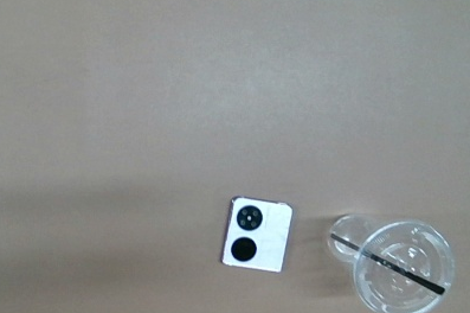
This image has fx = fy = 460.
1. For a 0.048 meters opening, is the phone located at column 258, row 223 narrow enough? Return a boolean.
False
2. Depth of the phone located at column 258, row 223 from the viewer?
22.0 inches
